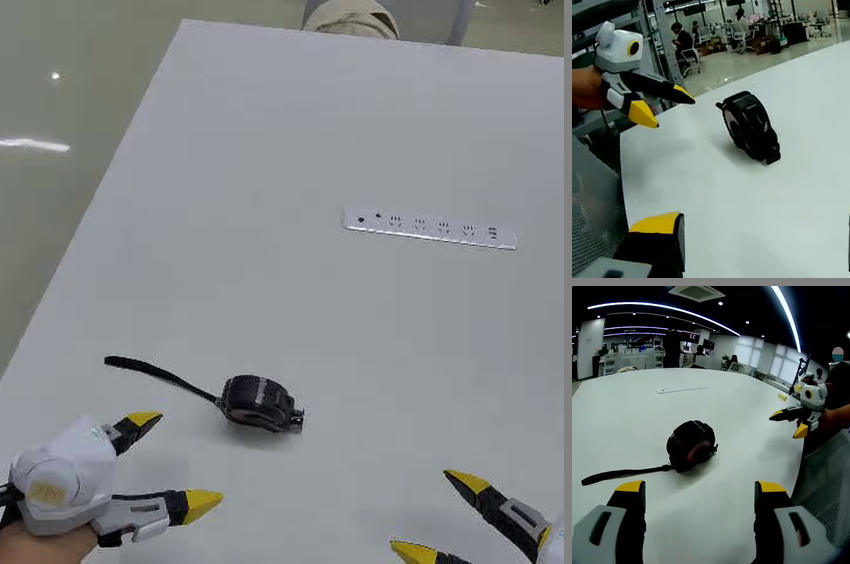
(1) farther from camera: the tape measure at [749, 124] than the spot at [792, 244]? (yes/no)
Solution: yes
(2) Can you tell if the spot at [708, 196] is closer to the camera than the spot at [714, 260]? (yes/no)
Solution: no
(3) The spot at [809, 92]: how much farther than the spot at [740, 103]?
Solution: Behind the spot at [740, 103], at a greater camera distance, sits the spot at [809, 92], by 15.6 centimetres.
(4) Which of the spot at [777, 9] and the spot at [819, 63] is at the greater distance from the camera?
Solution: Out of the spot at [777, 9] and the spot at [819, 63], the one further from the camera is the spot at [777, 9].
